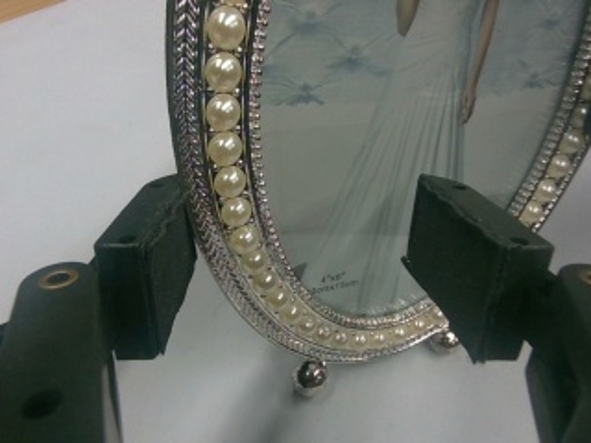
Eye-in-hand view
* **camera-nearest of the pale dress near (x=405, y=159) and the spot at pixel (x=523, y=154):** The pale dress near (x=405, y=159).
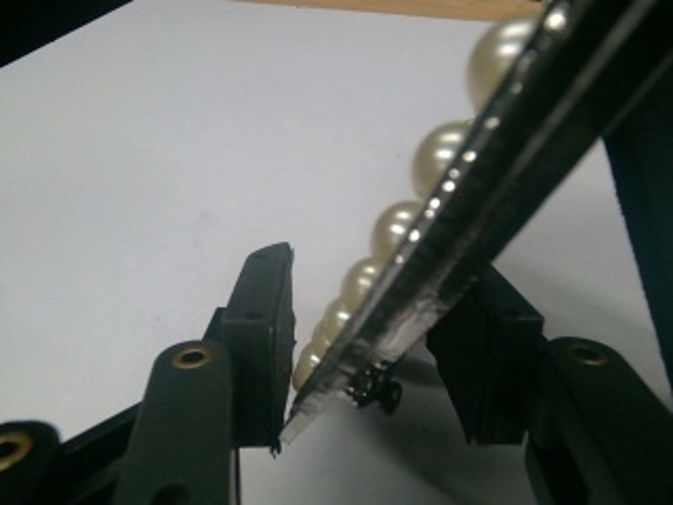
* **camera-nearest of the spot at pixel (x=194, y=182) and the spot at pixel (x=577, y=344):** The spot at pixel (x=577, y=344).
